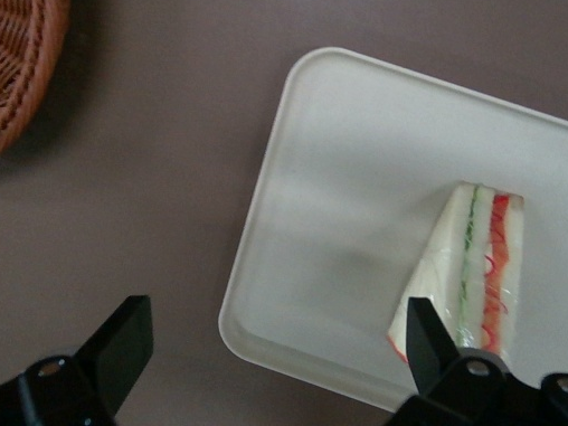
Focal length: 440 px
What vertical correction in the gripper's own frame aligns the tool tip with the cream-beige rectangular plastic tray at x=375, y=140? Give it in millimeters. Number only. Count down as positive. -43
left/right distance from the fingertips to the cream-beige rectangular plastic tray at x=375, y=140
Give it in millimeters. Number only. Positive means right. 57
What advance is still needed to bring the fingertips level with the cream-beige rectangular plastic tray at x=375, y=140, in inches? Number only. 6.5
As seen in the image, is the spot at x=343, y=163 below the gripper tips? no
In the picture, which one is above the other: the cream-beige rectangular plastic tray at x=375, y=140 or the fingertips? the cream-beige rectangular plastic tray at x=375, y=140
